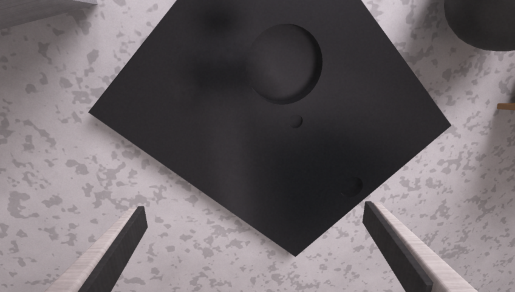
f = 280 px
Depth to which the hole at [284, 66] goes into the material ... 9 millimetres
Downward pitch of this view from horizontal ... 65°
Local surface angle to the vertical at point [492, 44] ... 14°
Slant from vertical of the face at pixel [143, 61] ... 90°
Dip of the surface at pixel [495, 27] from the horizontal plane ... 63°
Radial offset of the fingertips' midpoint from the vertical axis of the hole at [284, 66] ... 51 millimetres
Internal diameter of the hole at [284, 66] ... 49 millimetres
